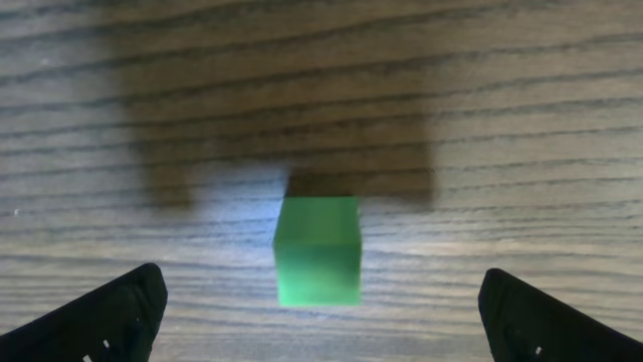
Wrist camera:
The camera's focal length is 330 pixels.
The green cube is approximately 2.6 cm in width.
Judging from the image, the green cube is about 3.7 cm long.
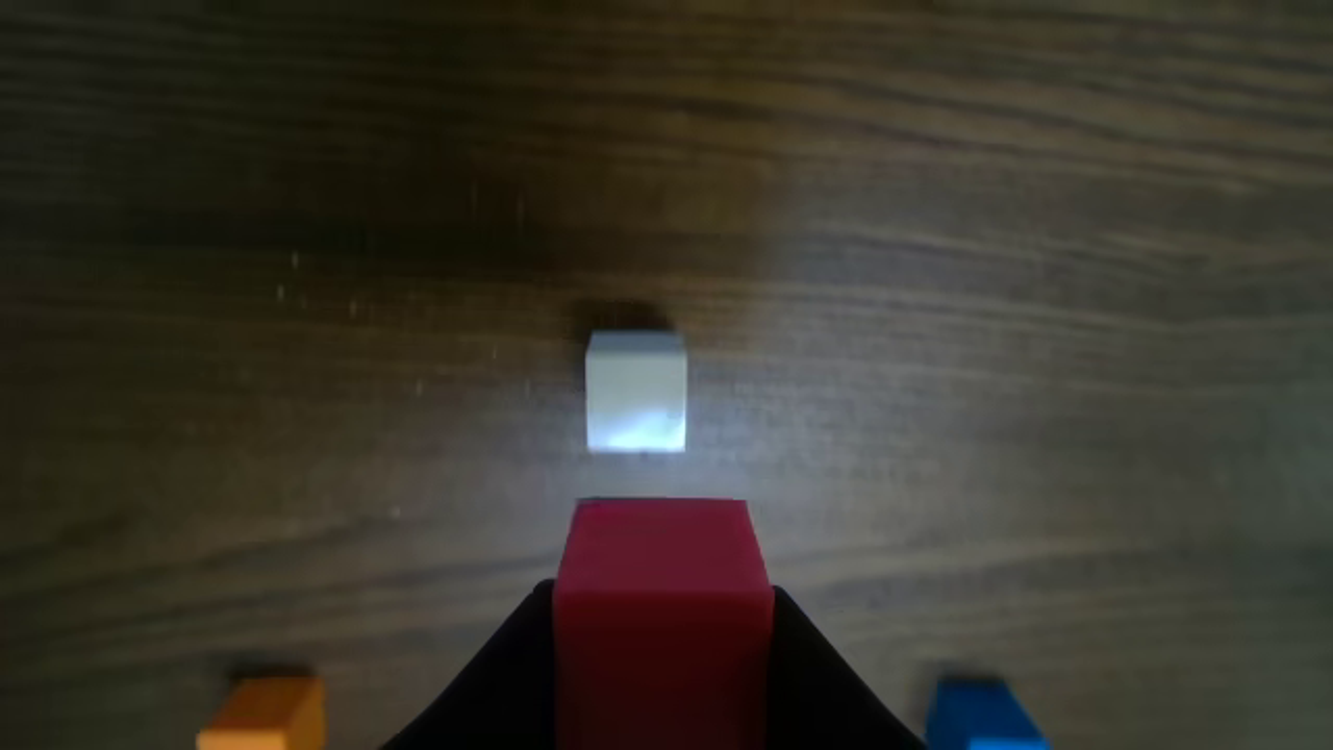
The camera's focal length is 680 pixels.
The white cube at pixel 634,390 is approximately 2.6 cm in width.
